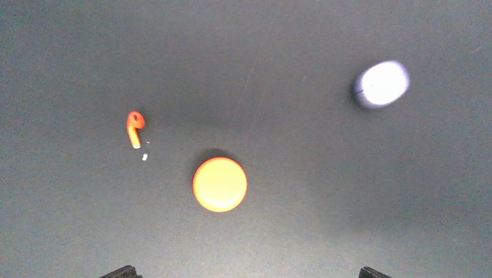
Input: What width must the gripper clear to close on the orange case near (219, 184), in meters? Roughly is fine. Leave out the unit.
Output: 0.05
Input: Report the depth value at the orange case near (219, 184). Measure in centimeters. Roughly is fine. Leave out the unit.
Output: 23
